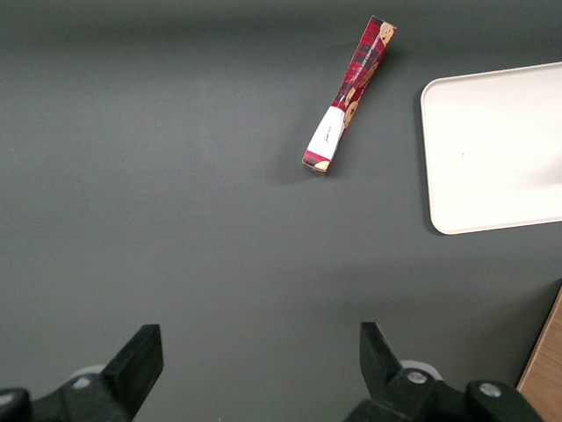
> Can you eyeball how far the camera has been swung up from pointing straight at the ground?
4 deg.
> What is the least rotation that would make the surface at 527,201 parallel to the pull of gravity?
89 deg.
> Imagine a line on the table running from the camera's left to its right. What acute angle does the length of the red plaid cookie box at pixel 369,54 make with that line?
64 deg.
